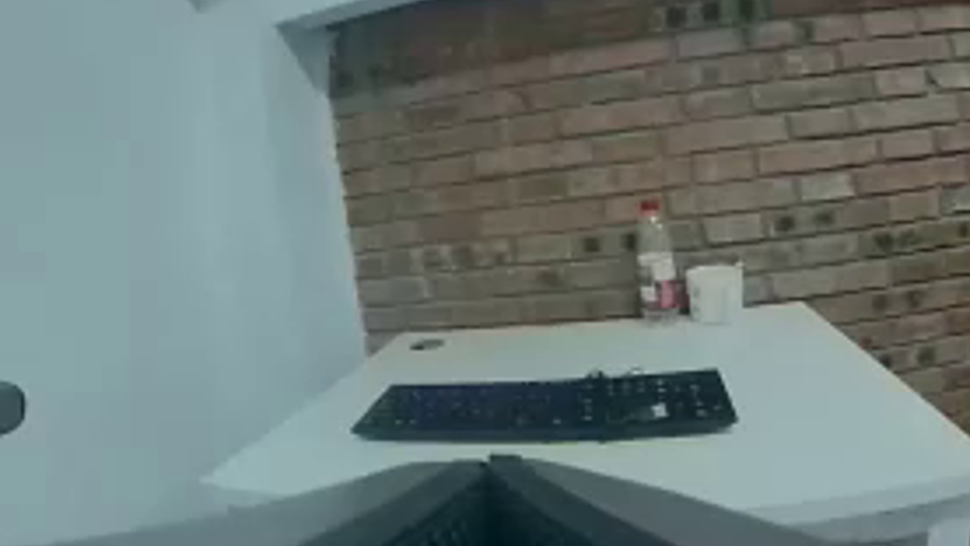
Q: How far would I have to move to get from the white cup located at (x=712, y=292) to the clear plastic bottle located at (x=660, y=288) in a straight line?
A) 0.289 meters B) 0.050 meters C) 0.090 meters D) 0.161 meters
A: C) 0.090 meters
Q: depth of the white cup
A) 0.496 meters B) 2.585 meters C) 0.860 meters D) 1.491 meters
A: C) 0.860 meters
